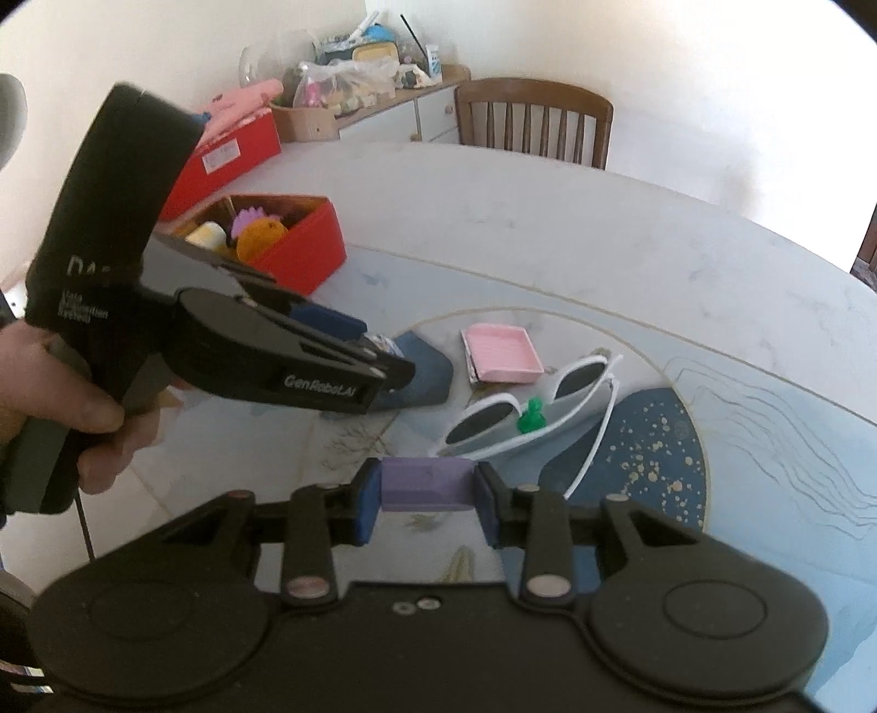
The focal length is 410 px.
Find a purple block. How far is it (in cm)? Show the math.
Pixel: (426, 484)
Edges: (427, 457), (427, 511)
Apparent size = 511 - 457 = 54 px
Physical size ≈ 1.8 cm
Depth = focal length × physical size / apparent size = 410 × 1.8 / 54 = 13.7 cm
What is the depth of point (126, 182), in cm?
7.6
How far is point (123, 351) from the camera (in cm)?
10.5
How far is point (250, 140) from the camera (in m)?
0.608
